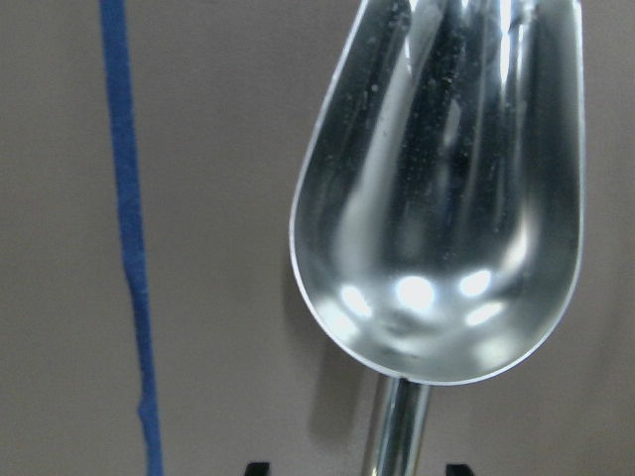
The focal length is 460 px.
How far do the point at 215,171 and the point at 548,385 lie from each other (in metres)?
0.177

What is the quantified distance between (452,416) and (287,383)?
0.078m

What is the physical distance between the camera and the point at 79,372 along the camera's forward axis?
0.203m

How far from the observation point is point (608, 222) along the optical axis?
0.196 metres

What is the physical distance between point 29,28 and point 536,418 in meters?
0.271

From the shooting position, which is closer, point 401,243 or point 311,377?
point 401,243

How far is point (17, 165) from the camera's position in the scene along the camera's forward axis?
0.185 m

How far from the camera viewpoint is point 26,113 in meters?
0.181

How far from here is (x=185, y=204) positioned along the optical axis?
0.189 meters

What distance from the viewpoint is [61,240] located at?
7.52 inches

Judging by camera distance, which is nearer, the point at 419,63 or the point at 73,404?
the point at 419,63

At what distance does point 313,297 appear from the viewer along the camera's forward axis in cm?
17.2

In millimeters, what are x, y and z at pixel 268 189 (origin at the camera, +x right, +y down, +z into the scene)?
(-21, -19, 189)

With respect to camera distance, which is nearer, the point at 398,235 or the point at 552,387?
the point at 398,235

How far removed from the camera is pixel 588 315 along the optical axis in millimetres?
204

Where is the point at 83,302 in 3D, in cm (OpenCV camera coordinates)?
(-10.1, 2.8, 19.6)

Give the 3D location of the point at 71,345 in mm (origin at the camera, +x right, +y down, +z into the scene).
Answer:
(-108, 48, 200)

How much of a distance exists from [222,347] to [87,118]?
4.31 inches

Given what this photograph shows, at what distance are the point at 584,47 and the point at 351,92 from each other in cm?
9.5

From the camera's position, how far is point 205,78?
0.590 ft
